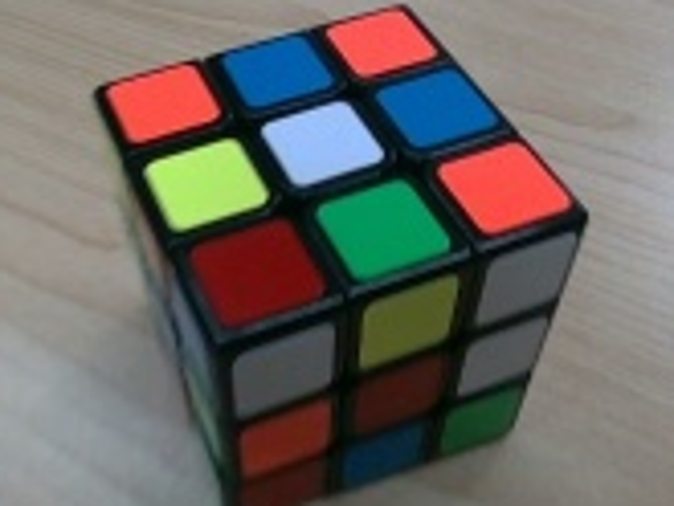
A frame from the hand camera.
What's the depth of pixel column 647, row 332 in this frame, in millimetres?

182mm

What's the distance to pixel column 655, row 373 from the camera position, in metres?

0.175m

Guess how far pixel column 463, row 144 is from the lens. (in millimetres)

132mm

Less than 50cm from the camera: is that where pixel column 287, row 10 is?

yes

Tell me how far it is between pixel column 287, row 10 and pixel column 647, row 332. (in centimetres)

13.2cm

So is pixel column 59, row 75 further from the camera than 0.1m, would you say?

yes

